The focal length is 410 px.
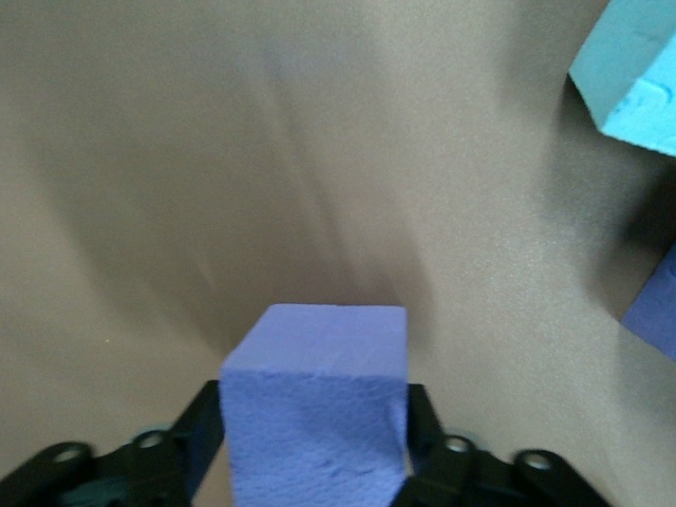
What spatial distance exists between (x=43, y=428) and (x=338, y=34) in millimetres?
240

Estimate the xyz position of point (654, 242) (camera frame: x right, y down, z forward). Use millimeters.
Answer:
(121, -6, 156)

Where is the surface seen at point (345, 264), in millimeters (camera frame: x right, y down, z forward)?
(2, 3, 174)

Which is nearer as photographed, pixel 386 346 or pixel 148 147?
pixel 386 346

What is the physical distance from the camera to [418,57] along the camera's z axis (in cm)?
15.3

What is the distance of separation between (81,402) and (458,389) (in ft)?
0.611

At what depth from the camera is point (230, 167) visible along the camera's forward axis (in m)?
0.171

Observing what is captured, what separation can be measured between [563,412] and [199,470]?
14.9 cm

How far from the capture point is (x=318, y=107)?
161 millimetres

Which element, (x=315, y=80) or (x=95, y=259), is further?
(x=95, y=259)

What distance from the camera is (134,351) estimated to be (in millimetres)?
196

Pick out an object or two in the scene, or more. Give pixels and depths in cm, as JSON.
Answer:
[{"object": "purple cube", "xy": [317, 407], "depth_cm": 12.3}]

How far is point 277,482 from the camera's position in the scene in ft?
0.426

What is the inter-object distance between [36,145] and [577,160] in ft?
0.740

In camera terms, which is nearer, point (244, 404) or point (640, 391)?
point (244, 404)

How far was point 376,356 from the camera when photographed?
13.0cm

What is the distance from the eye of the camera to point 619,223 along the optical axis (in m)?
0.156

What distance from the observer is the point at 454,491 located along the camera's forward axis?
0.086 m
